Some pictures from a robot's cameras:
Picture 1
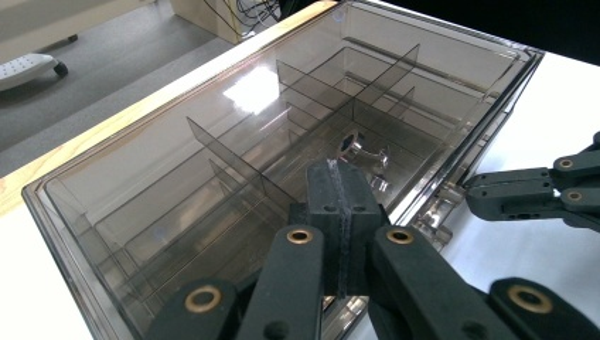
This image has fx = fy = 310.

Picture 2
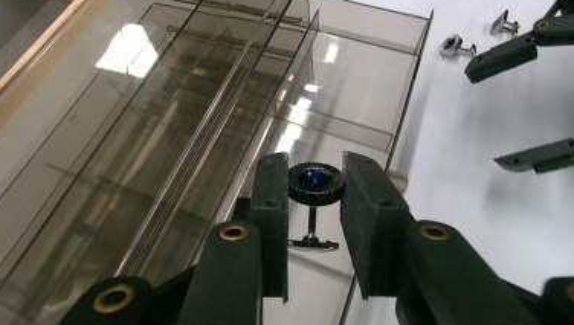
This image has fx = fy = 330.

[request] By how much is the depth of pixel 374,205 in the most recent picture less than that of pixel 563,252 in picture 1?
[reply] 126 millimetres.
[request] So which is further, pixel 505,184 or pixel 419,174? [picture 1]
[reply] Pixel 505,184.
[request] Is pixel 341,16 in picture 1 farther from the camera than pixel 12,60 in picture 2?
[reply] No.
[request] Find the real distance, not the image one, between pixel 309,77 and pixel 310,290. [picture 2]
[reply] 169 millimetres.
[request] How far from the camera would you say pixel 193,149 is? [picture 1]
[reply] 191 millimetres.
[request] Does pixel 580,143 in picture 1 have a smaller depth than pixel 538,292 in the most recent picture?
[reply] No.
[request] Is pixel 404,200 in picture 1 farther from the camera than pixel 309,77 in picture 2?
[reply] No.
